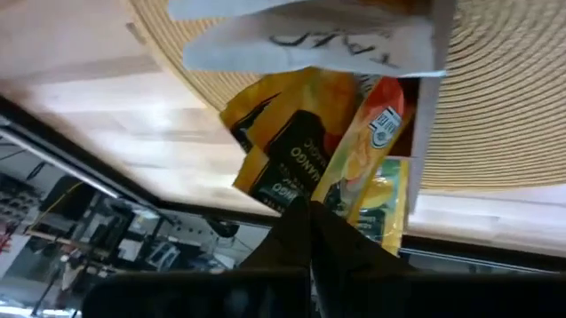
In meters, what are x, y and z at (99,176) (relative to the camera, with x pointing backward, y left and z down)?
(-0.460, 0.295, 0.028)

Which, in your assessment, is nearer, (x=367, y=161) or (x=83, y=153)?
(x=367, y=161)

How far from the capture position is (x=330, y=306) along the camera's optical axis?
77 millimetres

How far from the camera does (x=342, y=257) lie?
6.7 centimetres

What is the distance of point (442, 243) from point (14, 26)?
1.567 feet

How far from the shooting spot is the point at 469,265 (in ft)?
1.12

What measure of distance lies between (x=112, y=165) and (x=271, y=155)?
0.43 m

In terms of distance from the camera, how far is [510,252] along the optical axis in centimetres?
33.2

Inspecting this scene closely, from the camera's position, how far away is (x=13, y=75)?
0.30 m

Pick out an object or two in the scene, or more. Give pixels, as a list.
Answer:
- woven disc [505,115]

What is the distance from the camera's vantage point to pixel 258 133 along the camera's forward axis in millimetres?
132

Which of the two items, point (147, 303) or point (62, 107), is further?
point (62, 107)

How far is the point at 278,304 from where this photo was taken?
36 millimetres

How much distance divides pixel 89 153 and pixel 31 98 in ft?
0.40

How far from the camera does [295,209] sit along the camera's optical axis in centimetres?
9.4

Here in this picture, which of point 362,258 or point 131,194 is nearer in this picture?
point 362,258

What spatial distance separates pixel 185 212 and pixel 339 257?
1.695 feet

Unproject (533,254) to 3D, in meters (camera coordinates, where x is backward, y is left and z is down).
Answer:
(-0.326, -0.290, 0.110)
